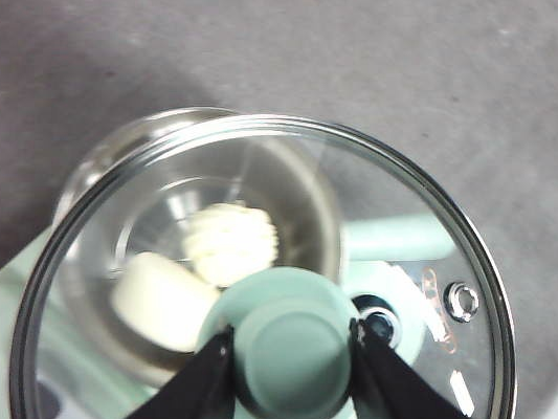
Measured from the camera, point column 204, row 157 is 27.0 cm away.
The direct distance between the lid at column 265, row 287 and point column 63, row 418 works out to 18.1 cm.
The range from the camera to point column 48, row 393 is 23.8 cm.
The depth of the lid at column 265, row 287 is 11.6 cm.
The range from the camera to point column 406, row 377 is 8.9 cm.
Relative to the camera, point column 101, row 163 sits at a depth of 26.2 cm.
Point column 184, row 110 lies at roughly 28.2 cm from the camera.
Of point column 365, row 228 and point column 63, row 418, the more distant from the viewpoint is point column 365, row 228.
